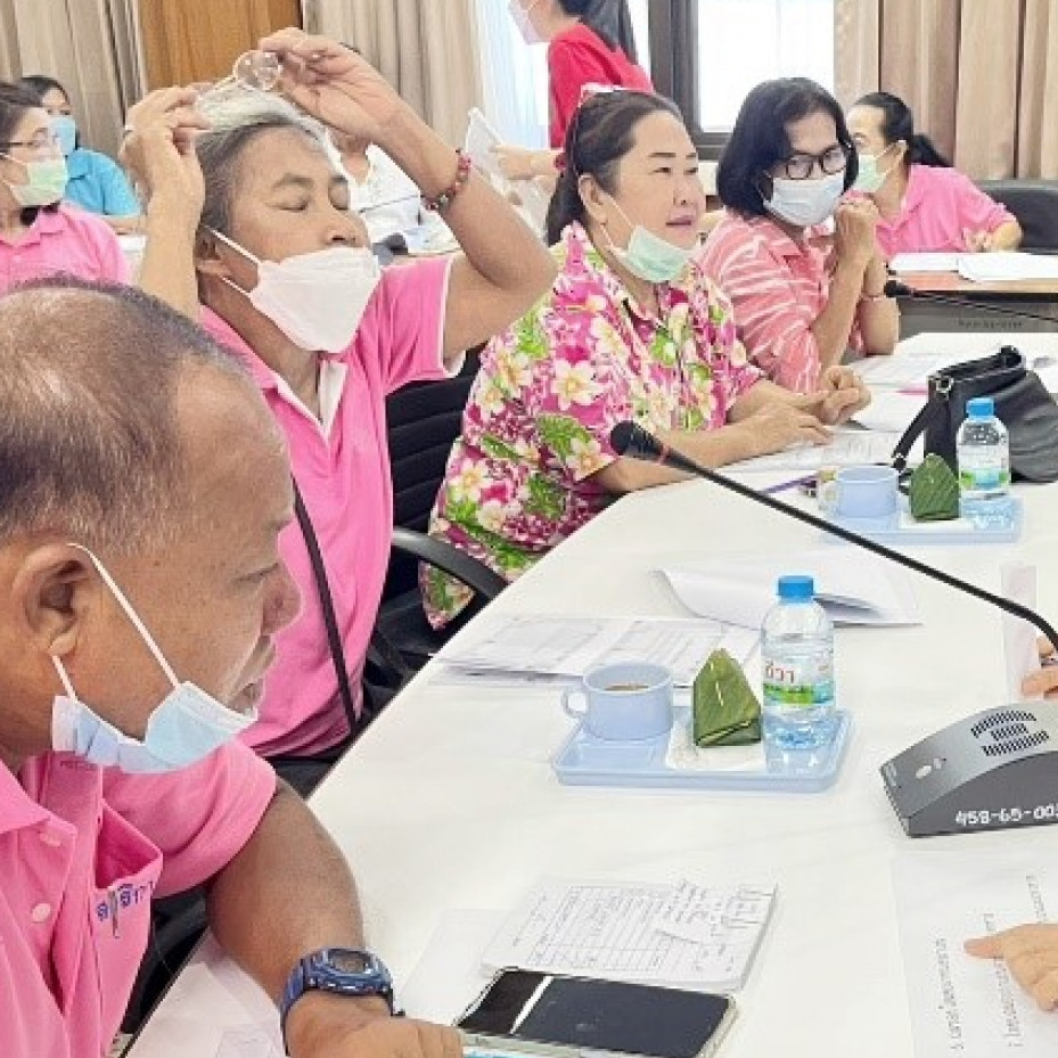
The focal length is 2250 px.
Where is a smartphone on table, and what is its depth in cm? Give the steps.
Location: (599, 1019)
Opposite edges: (468, 1008), (730, 1026)
Span in the image = √((730 − 468)² + (1026 − 1008)²) = 263 px
Actual span ≈ 14.3 cm
Depth = focal length × actual span ÷ span in the image = 2250 × 14.3 ÷ 263 = 122.3 cm
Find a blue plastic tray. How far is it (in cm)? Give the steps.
Location: (659, 774)
Opposite edges: (554, 765), (841, 768)
Span in the image = √((841 − 554)² + (768 − 765)²) = 287 px
Actual span ≈ 19.4 cm
Depth = focal length × actual span ÷ span in the image = 2250 × 19.4 ÷ 287 = 152.1 cm
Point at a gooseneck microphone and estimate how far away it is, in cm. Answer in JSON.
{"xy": [987, 740], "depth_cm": 146.4}
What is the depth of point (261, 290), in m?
1.910
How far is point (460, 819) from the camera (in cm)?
147.5
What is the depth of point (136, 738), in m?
1.151
